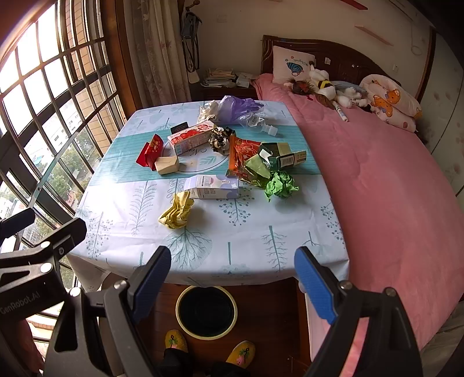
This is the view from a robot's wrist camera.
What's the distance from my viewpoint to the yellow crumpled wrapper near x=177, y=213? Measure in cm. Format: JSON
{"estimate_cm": 30.8}
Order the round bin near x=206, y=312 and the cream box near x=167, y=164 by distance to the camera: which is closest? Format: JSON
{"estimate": "cream box"}
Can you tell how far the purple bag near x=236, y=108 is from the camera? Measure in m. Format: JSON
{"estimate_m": 0.474}
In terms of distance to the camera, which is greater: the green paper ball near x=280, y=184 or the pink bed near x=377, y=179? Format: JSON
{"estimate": "pink bed"}
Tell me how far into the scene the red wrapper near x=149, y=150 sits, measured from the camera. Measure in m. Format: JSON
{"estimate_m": 0.396}
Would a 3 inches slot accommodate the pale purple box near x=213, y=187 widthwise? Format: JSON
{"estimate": true}
